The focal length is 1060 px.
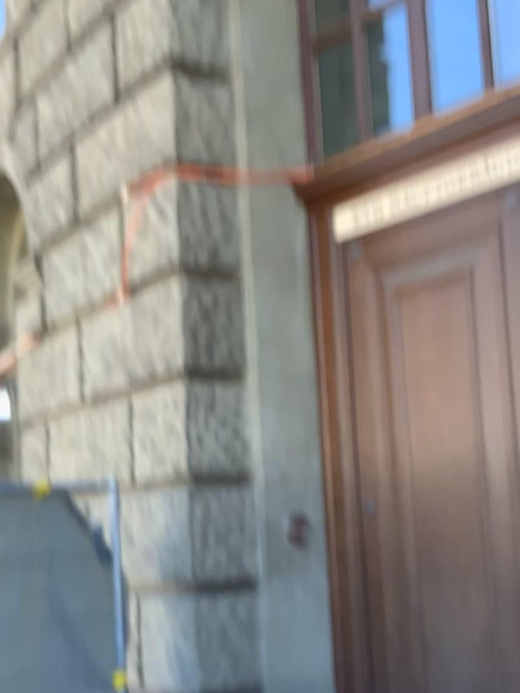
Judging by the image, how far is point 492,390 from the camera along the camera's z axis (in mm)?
4654

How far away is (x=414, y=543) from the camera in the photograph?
16.0 feet

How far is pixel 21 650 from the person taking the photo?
4.69 metres

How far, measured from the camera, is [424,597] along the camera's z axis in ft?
15.8

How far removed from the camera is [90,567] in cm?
486

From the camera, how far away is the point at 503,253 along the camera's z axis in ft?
15.2

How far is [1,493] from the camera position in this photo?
15.3 feet

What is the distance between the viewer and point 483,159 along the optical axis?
4.73 metres
